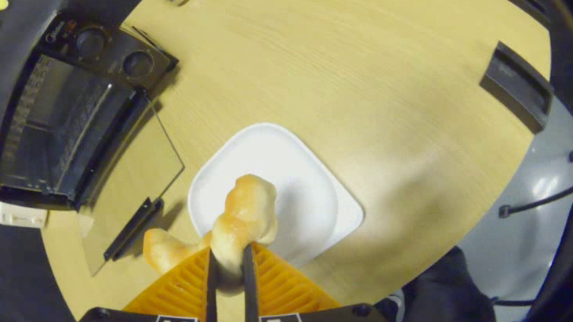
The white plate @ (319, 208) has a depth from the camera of 21.0 centimetres.
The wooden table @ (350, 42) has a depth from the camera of 22.5 centimetres.
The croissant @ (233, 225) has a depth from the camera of 13.1 centimetres.
